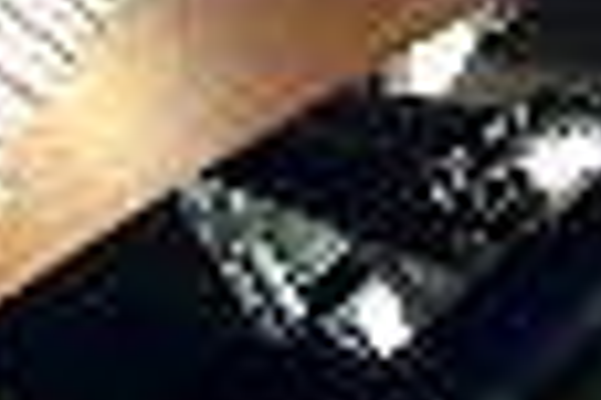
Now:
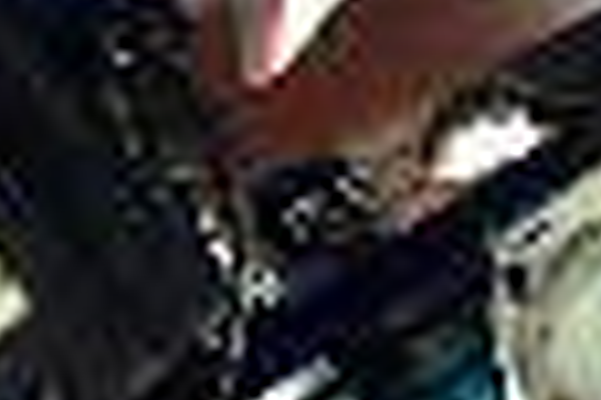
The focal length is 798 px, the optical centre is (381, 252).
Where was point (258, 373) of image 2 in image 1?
out of view
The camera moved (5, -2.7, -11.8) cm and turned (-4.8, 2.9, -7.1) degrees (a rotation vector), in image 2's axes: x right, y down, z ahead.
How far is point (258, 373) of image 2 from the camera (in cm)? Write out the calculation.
Same point in image 1: out of view, so can't triangulate
Estimated depth ~ 35.4 cm
